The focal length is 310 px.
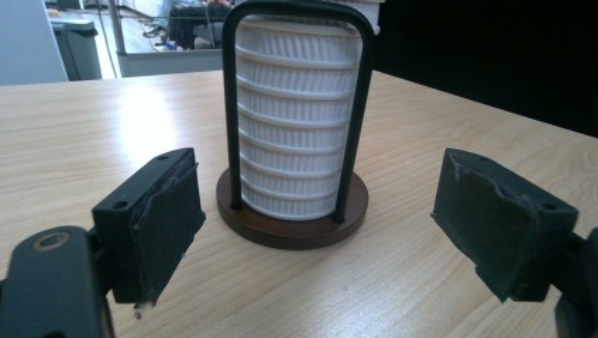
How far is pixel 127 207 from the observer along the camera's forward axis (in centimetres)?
6.8

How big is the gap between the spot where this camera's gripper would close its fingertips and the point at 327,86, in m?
0.059

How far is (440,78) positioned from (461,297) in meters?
0.650

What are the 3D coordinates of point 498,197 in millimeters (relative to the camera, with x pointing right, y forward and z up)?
(51, 77, -7)

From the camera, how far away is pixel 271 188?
0.178 meters

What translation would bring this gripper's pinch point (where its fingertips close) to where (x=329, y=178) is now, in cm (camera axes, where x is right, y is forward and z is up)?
(0.8, 6.4, 0.2)

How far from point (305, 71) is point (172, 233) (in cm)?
9.4

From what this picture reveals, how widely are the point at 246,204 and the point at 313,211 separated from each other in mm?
44

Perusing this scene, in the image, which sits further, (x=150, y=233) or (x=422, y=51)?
(x=422, y=51)

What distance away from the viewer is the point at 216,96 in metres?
0.414

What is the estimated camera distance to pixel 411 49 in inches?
29.04

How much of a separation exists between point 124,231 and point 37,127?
0.318 m

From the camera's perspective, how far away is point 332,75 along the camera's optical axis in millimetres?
147

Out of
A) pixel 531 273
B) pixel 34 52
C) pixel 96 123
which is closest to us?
pixel 531 273

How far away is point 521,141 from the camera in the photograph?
0.354 m

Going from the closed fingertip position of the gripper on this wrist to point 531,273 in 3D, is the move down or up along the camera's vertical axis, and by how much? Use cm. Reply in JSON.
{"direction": "down", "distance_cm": 1.7}

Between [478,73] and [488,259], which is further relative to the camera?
[478,73]

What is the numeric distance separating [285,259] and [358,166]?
130 mm

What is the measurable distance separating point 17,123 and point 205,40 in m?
2.590

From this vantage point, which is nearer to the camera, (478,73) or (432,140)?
(432,140)

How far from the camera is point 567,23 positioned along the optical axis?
1.688 ft

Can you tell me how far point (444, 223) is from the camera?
9.9cm

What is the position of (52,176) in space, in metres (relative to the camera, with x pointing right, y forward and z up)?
(-0.184, 0.227, -0.006)

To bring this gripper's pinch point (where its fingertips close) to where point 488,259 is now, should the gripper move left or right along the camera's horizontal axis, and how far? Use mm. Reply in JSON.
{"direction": "right", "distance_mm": 41}

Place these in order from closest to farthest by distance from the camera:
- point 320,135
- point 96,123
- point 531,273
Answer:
point 531,273 → point 320,135 → point 96,123

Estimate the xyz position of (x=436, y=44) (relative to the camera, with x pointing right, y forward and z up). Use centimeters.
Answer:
(31.1, 68.9, 28.3)

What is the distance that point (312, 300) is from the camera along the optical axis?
15.2 cm
